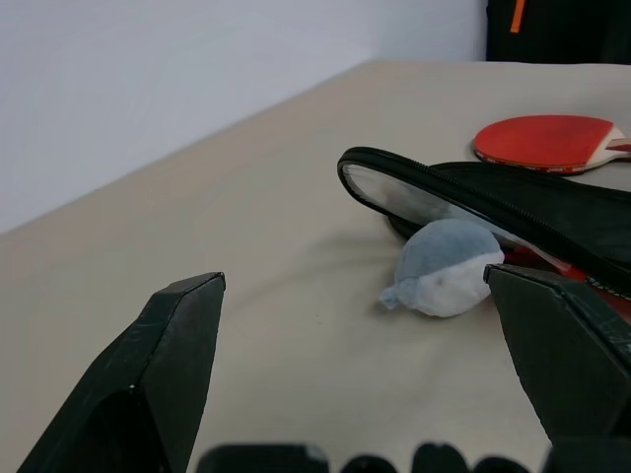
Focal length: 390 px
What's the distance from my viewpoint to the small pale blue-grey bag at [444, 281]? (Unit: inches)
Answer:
Maybe 8.4 in.
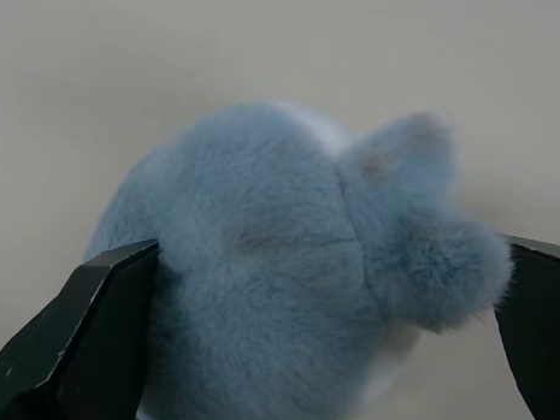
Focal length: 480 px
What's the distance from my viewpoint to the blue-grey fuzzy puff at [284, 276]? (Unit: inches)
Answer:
Maybe 3.3 in.
